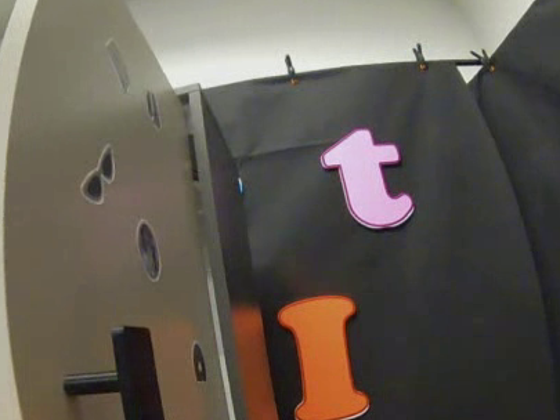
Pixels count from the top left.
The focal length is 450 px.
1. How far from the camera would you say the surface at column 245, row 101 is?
121.5 cm, roughly.
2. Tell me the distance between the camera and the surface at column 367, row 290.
It's 99.8 cm away.
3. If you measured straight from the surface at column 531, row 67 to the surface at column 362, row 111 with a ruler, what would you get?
Just about 50.2 cm.
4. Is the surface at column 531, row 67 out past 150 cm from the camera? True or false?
False.
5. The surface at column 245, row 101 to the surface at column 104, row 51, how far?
Best guess: 92.4 cm.
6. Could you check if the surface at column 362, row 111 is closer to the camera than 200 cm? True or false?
True.
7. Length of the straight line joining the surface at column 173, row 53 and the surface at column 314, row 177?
I get 106.9 cm.
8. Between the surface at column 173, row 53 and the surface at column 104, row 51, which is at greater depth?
Looks like the surface at column 173, row 53.
